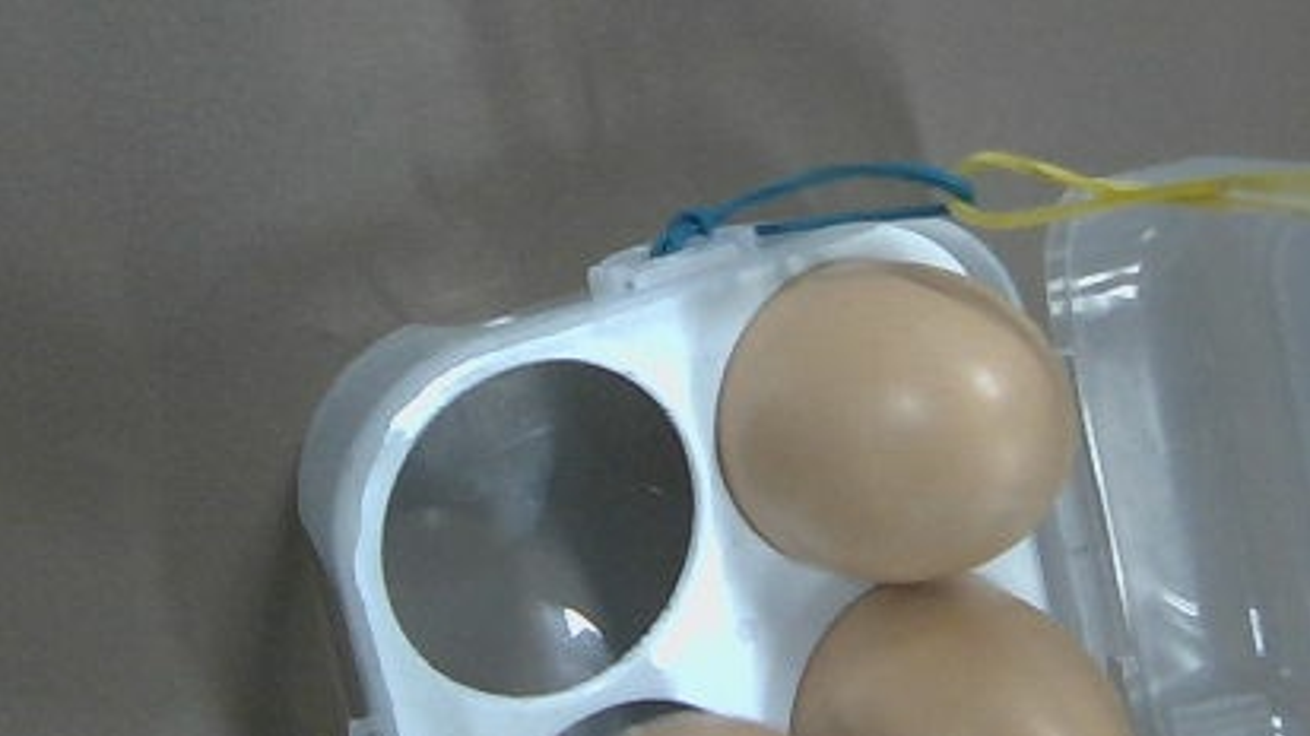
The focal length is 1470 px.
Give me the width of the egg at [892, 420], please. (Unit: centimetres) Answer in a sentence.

Side to side, the width of the egg at [892, 420] is about 4.6cm.

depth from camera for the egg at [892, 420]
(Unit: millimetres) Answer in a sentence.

The range from the camera to the egg at [892, 420] is 182mm.

